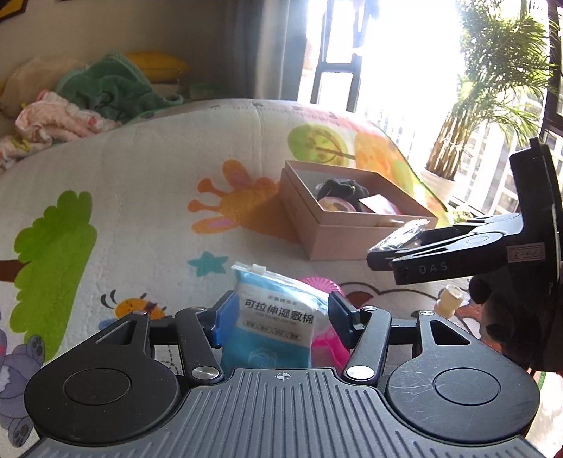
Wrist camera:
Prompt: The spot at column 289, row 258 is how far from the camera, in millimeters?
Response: Approximately 324 millimeters.

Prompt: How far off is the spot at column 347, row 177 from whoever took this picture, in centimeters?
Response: The camera is 49.2 centimeters from the spot at column 347, row 177.

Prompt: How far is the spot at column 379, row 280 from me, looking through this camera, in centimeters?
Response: The depth is 31.1 centimeters.

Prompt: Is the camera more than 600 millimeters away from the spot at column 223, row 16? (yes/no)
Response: Yes

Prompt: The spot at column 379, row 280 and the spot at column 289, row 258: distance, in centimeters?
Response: 11.7 centimeters or so.

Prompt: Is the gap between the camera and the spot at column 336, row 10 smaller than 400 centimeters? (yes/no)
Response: Yes

